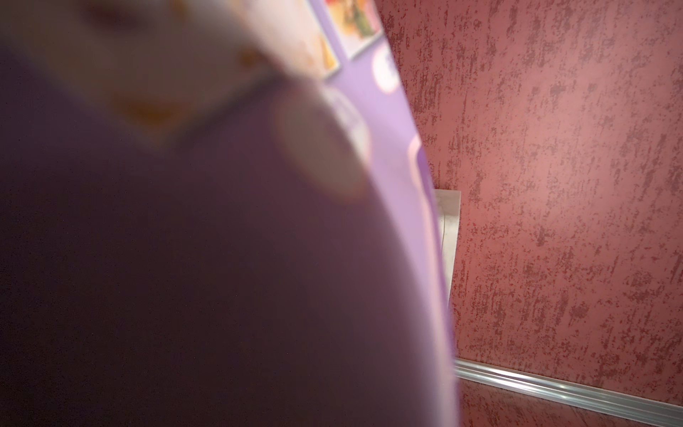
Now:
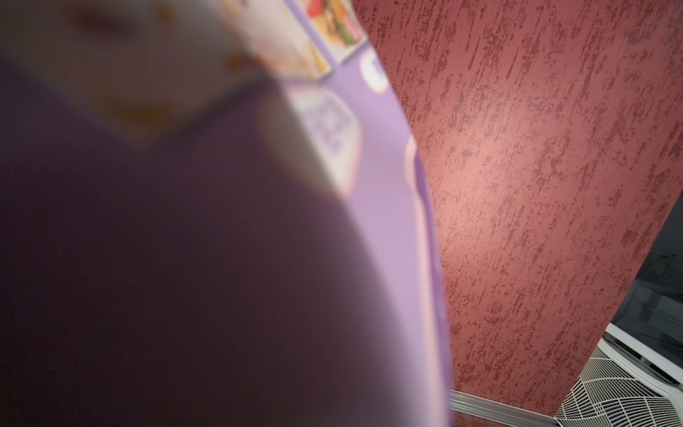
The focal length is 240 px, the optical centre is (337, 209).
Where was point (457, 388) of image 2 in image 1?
[596, 384]
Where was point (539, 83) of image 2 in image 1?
out of view
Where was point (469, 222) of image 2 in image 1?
[576, 174]
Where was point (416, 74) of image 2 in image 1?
[470, 19]
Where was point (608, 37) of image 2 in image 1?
out of view
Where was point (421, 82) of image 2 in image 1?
[477, 26]
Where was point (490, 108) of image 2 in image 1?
[583, 22]
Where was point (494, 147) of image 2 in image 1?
[599, 69]
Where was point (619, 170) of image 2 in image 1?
out of view
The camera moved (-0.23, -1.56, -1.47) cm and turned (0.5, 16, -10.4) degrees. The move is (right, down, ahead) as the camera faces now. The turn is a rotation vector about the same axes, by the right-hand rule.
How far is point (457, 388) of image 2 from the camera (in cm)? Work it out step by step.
Same point in image 1: (596, 384)
Lens distortion: small, but non-square pixels can throw off triangulation
Depth by eye ≈ 72.4 cm
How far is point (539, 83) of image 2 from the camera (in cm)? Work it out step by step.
Same point in image 1: out of view, so can't triangulate
Depth by eye ≈ 53.3 cm
